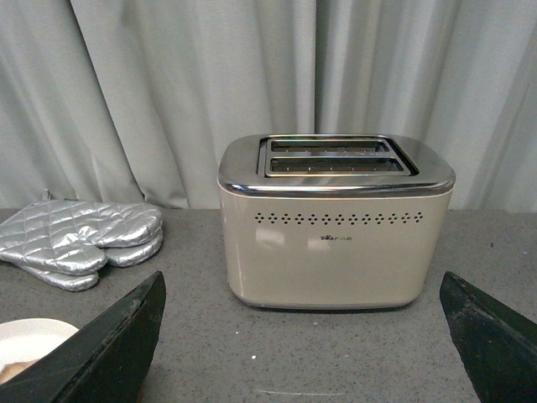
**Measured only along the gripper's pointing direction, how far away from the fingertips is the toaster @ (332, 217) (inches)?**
8.2 in

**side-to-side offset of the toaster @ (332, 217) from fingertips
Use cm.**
right: 5.5 cm

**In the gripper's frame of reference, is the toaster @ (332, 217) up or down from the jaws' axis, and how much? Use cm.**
down: 10.9 cm

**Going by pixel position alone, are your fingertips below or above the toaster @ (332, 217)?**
below

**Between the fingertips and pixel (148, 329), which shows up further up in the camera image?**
the fingertips

